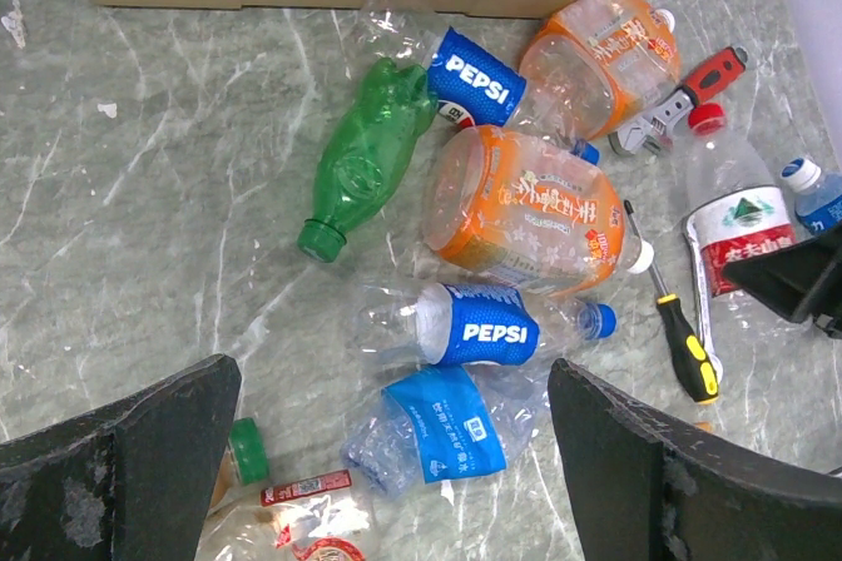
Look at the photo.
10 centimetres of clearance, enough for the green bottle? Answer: Yes.
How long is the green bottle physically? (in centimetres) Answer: 16.2 centimetres.
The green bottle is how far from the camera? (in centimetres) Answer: 37.5 centimetres.
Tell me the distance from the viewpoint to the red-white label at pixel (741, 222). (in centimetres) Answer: 51.1 centimetres.
